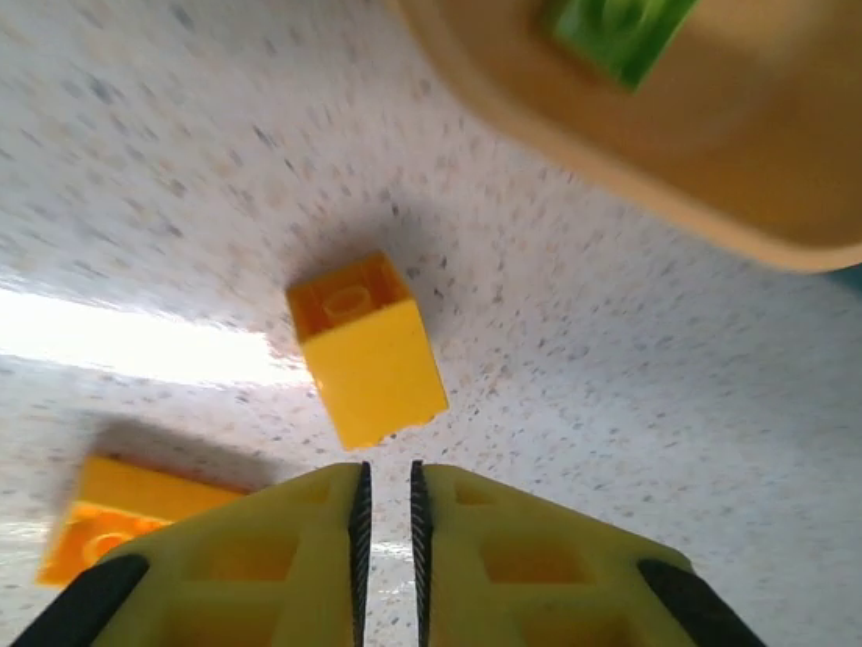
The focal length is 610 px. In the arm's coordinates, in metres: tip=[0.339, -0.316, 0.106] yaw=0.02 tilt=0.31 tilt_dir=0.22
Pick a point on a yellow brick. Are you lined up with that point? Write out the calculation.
Yellow brick: at (366, 350)
Going straight down, the gripper lands at: (296, 266)
Error right in the image ≈ 0.012 m
Error up in the image ≈ -0.013 m
Image right, in the arm's axes = (cos(yaw), sin(yaw)) = (cos(0.02), sin(0.02)) = (1.000, 0.020)
Image up, in the arm's axes = (-sin(yaw), cos(yaw)) = (-0.020, 1.000)
Move = error right × image right + error up × image up = 0.012 × (1.000, 0.020) + (-0.013) × (-0.020, 1.000) = (0.012, -0.013) m
Target = tip + move = (0.339, -0.316) + (0.012, -0.013) = (0.351, -0.329) m
Length of the move = √(0.012² + (-0.013)²) = 0.018 m
Lined up (within 0.02 m)? 0.018 < 0.02, so yes
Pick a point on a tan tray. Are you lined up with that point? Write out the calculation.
Tan tray: at (541, 132)
Going straight down, the gripper lands at: (296, 266)
Error right in the image ≈ 0.036 m
Error up in the image ≈ 0.047 m
Image right, in the arm's axes = (cos(yaw), sin(yaw)) = (cos(0.02), sin(0.02)) = (1.000, 0.020)
Image up, in the arm's axes = (-sin(yaw), cos(yaw)) = (-0.020, 1.000)
Move = error right × image right + error up × image up = 0.036 × (1.000, 0.020) + 0.047 × (-0.020, 1.000) = (0.035, 0.048) m
Target = tip + move = (0.339, -0.316) + (0.035, 0.048) = (0.374, -0.268) m
Length of the move = √(0.035² + 0.048²) = 0.059 m
Lined up (within 0.02 m)? 0.059 ≥ 0.02, so no
